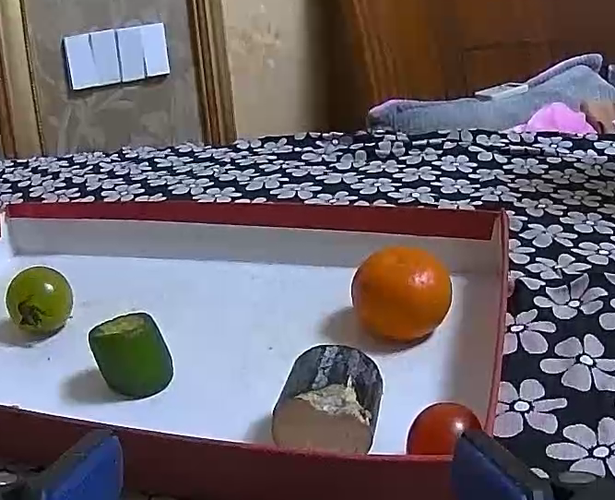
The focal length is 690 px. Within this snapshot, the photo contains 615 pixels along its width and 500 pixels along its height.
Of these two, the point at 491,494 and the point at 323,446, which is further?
the point at 323,446

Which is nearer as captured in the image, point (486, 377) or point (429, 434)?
point (429, 434)

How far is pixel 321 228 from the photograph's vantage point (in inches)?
14.44

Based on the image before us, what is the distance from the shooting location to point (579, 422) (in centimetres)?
23.3

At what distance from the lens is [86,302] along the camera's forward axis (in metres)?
0.359

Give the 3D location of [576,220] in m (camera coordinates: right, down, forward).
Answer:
(0.177, -0.021, 0.430)

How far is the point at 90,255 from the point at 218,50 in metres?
0.827

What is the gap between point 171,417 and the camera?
0.258m

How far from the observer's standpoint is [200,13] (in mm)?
1127

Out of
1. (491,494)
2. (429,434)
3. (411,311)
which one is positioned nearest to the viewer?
(491,494)

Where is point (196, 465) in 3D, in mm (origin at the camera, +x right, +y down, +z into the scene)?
(-33, 64, 198)

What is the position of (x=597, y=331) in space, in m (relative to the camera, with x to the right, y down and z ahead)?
(0.129, 0.035, 0.286)

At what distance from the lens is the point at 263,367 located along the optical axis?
0.286 metres

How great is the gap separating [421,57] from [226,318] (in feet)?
3.582

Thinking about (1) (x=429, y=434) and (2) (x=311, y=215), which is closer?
(1) (x=429, y=434)

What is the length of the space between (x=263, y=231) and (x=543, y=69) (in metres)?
1.327

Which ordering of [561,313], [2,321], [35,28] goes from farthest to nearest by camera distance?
[35,28] > [2,321] > [561,313]

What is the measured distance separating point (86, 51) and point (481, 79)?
31.80 inches

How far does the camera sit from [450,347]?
286 millimetres

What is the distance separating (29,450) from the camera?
225 mm

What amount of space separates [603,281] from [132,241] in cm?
26.5

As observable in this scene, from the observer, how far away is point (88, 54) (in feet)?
3.432

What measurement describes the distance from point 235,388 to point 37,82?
2.973ft
